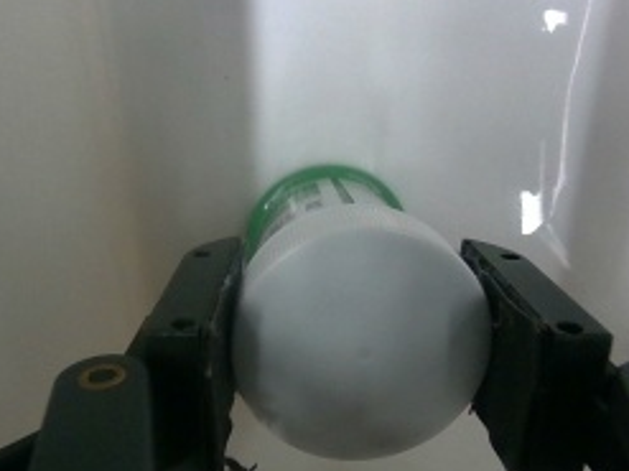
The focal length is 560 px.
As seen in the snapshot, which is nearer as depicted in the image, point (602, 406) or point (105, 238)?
point (602, 406)

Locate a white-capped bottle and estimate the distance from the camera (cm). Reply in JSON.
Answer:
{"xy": [355, 337], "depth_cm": 7.9}

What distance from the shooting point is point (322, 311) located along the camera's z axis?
79mm

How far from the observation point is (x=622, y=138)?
5.26 inches

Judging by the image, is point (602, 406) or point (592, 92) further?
point (592, 92)

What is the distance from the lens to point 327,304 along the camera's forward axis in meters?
0.079

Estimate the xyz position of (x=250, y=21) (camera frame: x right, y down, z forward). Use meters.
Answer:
(-0.014, -0.046, 0.122)

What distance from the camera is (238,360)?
8.3cm

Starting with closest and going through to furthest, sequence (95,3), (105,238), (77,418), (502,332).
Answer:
(77,418) < (502,332) < (95,3) < (105,238)

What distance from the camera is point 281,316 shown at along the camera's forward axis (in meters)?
0.079

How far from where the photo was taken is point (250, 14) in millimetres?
121

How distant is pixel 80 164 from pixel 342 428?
0.092m

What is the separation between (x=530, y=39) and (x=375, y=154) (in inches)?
1.63

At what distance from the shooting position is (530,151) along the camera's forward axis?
13.4 centimetres

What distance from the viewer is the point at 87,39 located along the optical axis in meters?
0.122

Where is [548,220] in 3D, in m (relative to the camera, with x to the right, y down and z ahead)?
(0.059, -0.004, 0.141)
